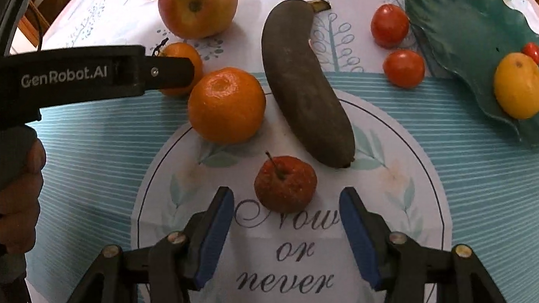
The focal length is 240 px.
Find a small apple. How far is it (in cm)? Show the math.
Location: (286, 182)
Opposite edges: (258, 171), (312, 198)
Apparent size = sqrt((312 - 258)**2 + (198 - 171)**2) = 60 px
Real size ~ 3.0 cm
Distance from the camera = focal length * real size / apparent size = 240 * 3.0 / 60 = 12.0 cm
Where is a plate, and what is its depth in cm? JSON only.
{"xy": [460, 19], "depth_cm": 18.7}
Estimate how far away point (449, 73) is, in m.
0.162
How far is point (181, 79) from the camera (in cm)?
13.0
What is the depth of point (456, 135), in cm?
13.9
